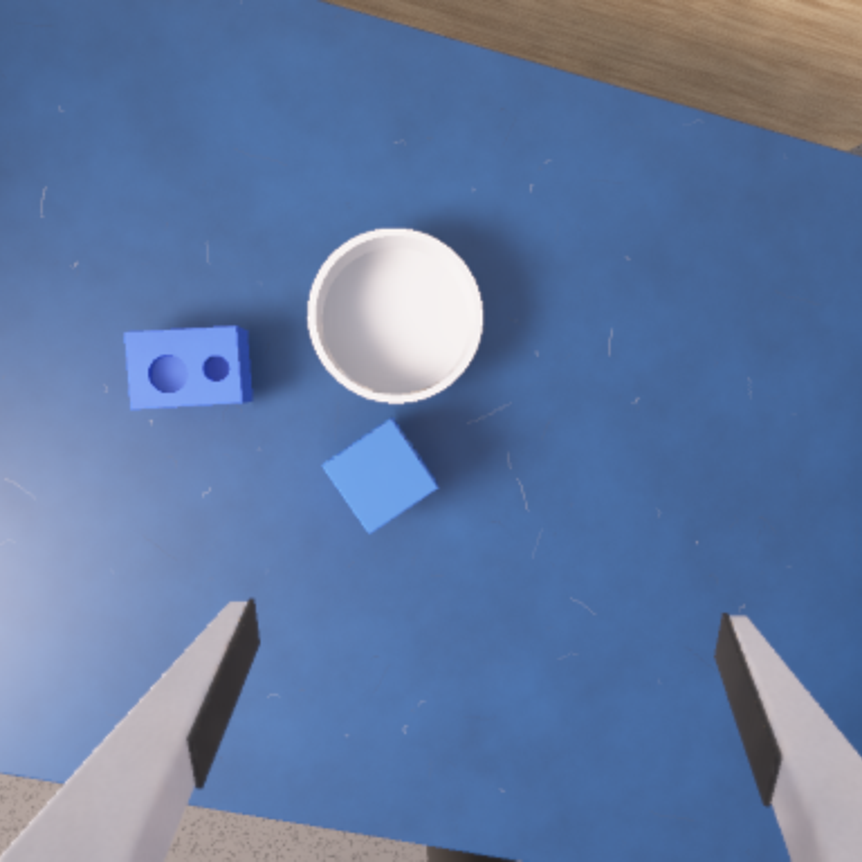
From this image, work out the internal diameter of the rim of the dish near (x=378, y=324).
97 millimeters
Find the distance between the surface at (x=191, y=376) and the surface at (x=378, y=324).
119 millimeters
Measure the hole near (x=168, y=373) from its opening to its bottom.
8 millimeters
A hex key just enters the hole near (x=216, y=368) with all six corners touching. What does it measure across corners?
16 millimeters
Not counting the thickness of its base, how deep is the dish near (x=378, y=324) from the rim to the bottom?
33 millimeters
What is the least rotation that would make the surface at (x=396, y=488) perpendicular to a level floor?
90°
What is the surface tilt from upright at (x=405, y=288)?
90°
